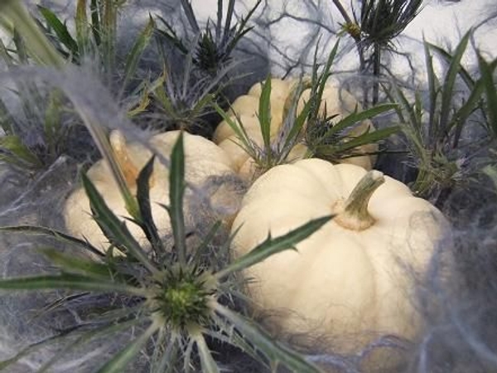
The overall length of the green leaf at (x=177, y=197) works out to 43 millimeters.
From the camera's viewpoint, the farther of the small white pumpkin at (x=338, y=252) and the green leaf at (x=177, y=197) is the small white pumpkin.
Side to side, the width of the plant stem at (x=376, y=71) is about 3 millimeters.
The width of the small white pumpkin at (x=338, y=252) is 76 millimeters.
